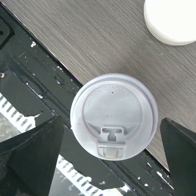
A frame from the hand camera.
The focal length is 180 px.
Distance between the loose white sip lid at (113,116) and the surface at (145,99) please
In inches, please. About 1.3 in
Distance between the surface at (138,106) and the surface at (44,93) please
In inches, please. About 7.1 in
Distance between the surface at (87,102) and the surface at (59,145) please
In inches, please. About 1.7 in
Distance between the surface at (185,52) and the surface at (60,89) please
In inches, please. About 7.7 in
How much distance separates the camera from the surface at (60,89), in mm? About 286 mm
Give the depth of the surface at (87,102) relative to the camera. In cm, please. About 16.0 cm
